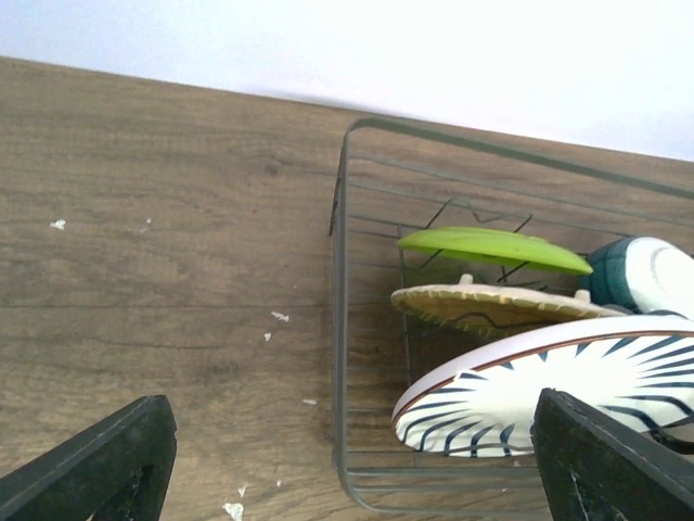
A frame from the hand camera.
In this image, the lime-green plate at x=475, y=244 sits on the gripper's right.
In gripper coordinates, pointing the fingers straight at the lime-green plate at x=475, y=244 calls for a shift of 81 millimeters to the right and 35 millimeters down.
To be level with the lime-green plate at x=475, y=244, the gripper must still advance 188 millimeters.
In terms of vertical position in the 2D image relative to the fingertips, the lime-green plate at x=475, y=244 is further up.
